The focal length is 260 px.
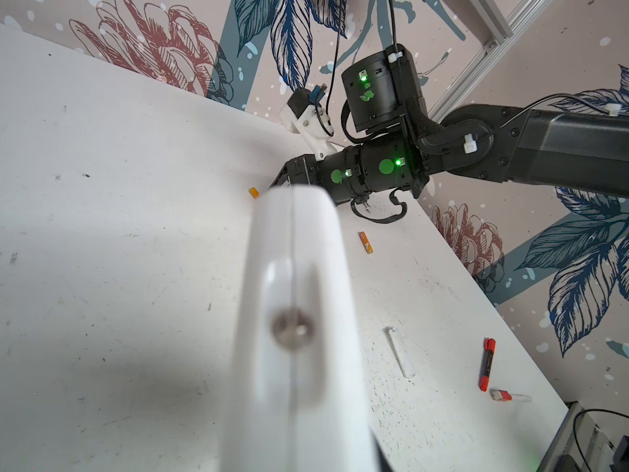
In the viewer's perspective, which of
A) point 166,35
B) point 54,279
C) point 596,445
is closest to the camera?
point 54,279

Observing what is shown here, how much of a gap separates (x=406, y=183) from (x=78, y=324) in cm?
31.7

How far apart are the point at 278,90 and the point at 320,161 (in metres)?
0.373

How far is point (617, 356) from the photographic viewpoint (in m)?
0.556

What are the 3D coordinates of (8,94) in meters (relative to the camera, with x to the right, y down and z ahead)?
(-0.351, -0.151, 0.285)

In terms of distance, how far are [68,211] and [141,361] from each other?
6.21 inches

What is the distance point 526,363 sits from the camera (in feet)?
1.899

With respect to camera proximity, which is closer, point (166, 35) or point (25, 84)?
point (25, 84)

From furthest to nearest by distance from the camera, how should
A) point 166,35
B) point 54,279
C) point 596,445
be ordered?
point 596,445 > point 166,35 > point 54,279

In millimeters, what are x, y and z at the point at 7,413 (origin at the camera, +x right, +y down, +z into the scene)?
(-192, 104, 159)

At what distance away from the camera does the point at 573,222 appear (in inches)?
23.82

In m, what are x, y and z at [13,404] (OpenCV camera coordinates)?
(-0.192, 0.101, 0.163)

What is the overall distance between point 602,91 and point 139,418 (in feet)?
3.032

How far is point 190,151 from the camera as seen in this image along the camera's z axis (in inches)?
15.67

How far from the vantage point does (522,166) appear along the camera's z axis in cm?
22.8

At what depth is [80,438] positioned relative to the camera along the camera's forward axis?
0.171 meters

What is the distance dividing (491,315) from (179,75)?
82.5cm

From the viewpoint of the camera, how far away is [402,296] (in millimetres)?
476

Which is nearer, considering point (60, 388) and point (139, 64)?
point (60, 388)

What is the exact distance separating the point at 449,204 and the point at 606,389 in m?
0.491

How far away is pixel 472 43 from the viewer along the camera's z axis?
0.714m

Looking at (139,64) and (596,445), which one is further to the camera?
(596,445)

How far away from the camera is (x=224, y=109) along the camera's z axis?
1.736ft
